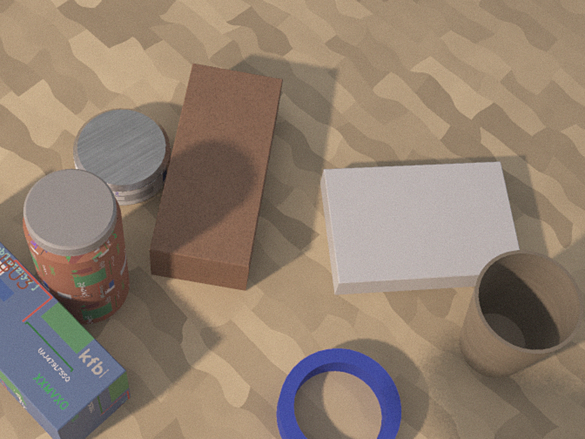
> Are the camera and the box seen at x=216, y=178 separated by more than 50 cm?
yes
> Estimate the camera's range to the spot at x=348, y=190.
around 91 cm
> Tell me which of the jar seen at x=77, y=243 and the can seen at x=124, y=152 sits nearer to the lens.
the jar
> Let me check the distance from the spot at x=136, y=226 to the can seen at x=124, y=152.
around 7 cm
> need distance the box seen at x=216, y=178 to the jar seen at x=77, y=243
around 18 cm
